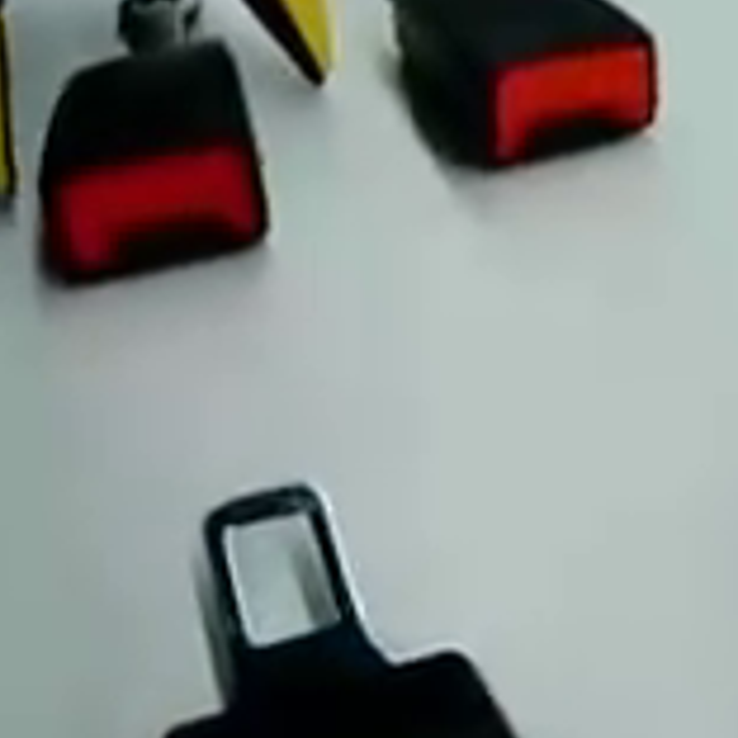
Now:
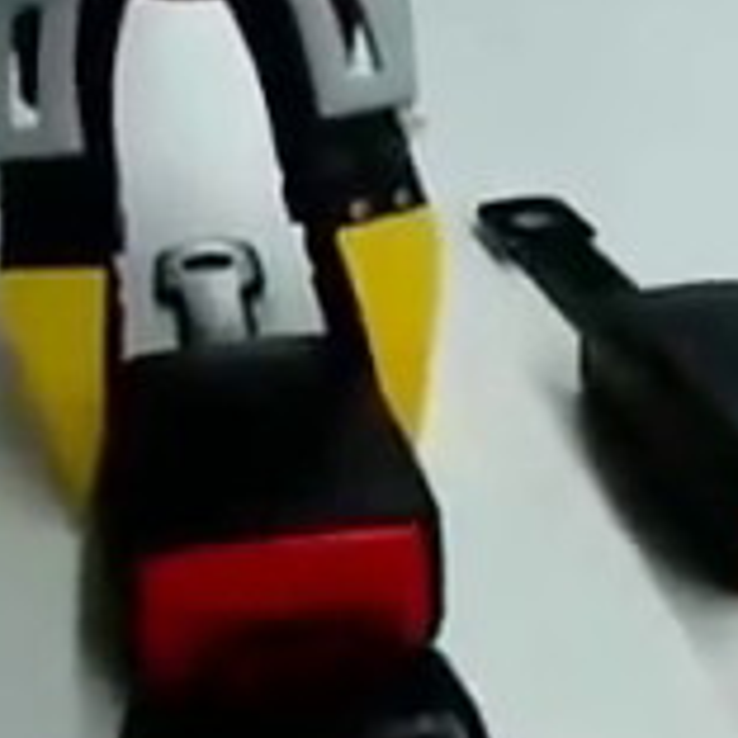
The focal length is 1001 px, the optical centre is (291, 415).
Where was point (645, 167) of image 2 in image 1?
out of view
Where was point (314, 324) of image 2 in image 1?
[206, 37]
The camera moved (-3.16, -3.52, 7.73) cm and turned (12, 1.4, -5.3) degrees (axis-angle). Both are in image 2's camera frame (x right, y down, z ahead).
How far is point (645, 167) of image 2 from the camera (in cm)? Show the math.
Match in image 1: out of view, so can't triangulate
Depth ≈ 31.1 cm
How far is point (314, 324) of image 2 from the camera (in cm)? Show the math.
Match in image 1: (206, 37)
Lens distortion: too large to triangulate
Depth ≈ 24.1 cm
